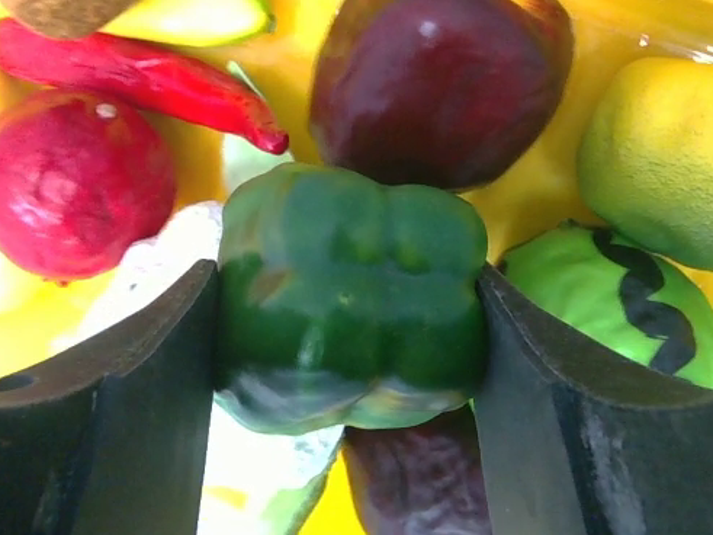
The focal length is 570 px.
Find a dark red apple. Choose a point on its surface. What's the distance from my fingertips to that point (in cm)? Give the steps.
Where the fingertips would meet: pixel (350, 273), depth ≈ 14.9 cm
Dark red apple: pixel (443, 64), depth ≈ 14.3 cm
Ahead = object depth - fingertip depth = 14.3 - 14.9 = -0.6 cm
Right of the fingertips ≈ 2.3 cm
Down from the fingertips ≈ -5.3 cm
Distance = √(ahead² + right² + down²) = √((-0.6)² + 2.3² + (-5.3)²) = 5.8 cm
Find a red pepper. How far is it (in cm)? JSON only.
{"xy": [148, 77], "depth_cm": 22.2}
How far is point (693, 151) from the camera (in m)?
0.15
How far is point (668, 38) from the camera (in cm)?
18.7
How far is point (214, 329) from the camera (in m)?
0.11
